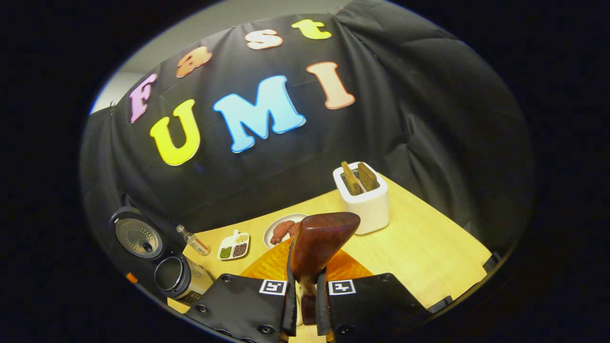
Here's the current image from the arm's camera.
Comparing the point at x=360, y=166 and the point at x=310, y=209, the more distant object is the point at x=310, y=209.
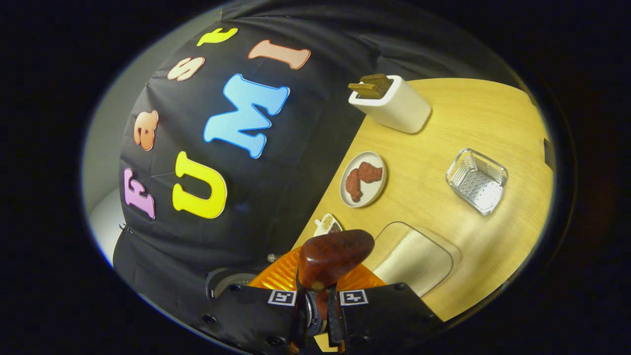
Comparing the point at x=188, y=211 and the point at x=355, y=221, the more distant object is the point at x=188, y=211.
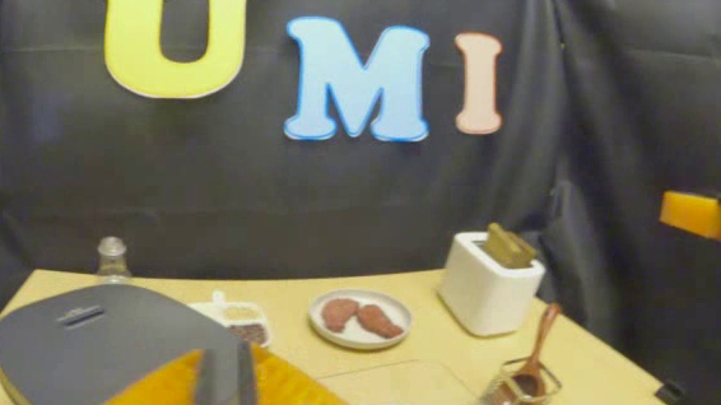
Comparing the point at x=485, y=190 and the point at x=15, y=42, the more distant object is the point at x=485, y=190.
